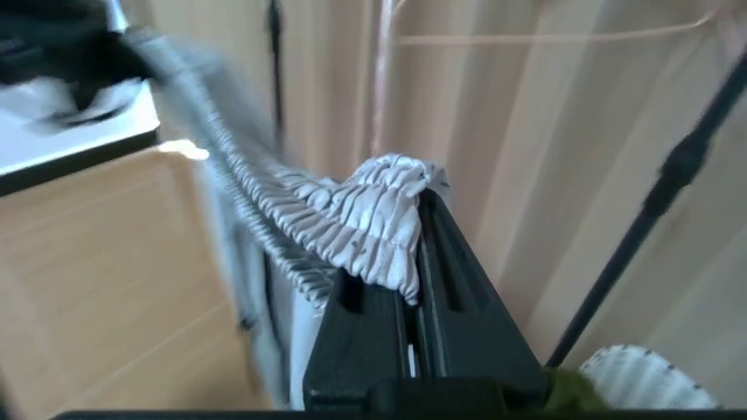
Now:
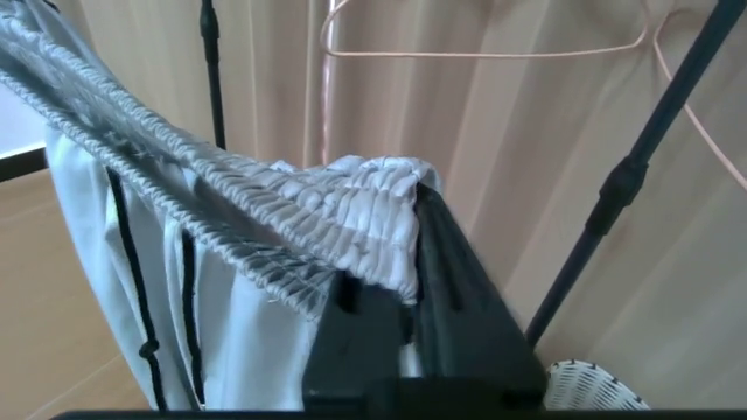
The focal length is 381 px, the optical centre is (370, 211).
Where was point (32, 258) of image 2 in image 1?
[108, 240]
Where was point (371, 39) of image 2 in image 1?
[425, 29]
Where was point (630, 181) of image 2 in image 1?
[693, 159]
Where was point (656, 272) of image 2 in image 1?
[718, 259]
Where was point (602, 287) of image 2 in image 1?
[658, 274]
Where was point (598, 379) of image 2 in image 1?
[653, 365]
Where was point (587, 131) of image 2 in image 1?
[645, 114]
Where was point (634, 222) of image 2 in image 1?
[694, 206]
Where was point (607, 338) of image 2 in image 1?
[663, 327]
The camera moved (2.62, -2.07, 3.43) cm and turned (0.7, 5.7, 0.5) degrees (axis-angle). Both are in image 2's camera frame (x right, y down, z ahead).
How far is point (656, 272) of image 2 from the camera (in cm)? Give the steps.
Match in image 1: (718, 259)
Lens distortion: small
Corrected for the turn = (718, 259) rotated by (-0.7, -5.7, -0.5) degrees = (655, 257)
Parallax in y = 257 − 272 = -15 px
Pixels from centre = 257 − 211 = 46 px
Depth = (focal length × move down − pixels from centre × move ahead) / parallax = (381 × (-2.07) − 46 × 3.43) / (-15) = (-788.67 − 157.78) / (-15) = -946.45 / (-15) = 63.1 cm
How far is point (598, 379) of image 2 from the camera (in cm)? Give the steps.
Match in image 1: (653, 365)
Lens distortion: small
Corrected for the turn = (653, 365) rotated by (-0.7, -5.7, -0.5) degrees = (600, 358)
Parallax in y = 358 − 379 = -21 px
Pixels from centre = 358 − 211 = 147 px
Depth = (focal length × move down − pixels from centre × move ahead) / parallax = (381 × (-2.07) − 147 × 3.43) / (-21) = (-788.67 − 504.21) / (-21) = -1292.88 / (-21) = 61.6 cm
